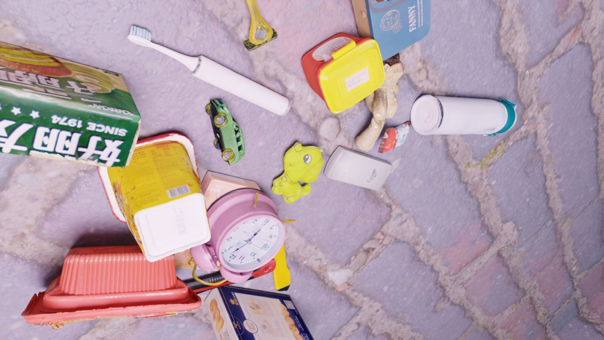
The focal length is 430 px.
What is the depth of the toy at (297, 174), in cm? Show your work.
Endpoints: (312, 145), (287, 203)
Real size ≈ 9.7 cm
Size in pixels = sqrt((312 - 287)^2 + (203 - 145)^2) = 63 px
Depth = focal length * real size / size in pixels = 430 * 9.7 / 63 = 66.2 cm
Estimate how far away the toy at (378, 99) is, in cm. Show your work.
Endpoints: (402, 64), (358, 149)
Real size ≈ 14.5 cm
Size in pixels = sqrt((402 - 358)^2 + (149 - 64)^2) = 96 px
Depth = focal length * real size / size in pixels = 430 * 14.5 / 96 = 64.9 cm
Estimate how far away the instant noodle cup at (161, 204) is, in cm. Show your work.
Endpoints: (140, 139), (180, 252)
Real size ≈ 14.3 cm
Size in pixels = sqrt((180 - 140)^2 + (252 - 139)^2) = 120 px
Depth = focal length * real size / size in pixels = 430 * 14.3 / 120 = 51.2 cm
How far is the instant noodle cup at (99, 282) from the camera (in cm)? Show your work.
Endpoints: (21, 315), (196, 294)
Real size ≈ 21.8 cm
Size in pixels = sqrt((196 - 21)^2 + (315 - 294)^2) = 176 px
Depth = focal length * real size / size in pixels = 430 * 21.8 / 176 = 53.3 cm
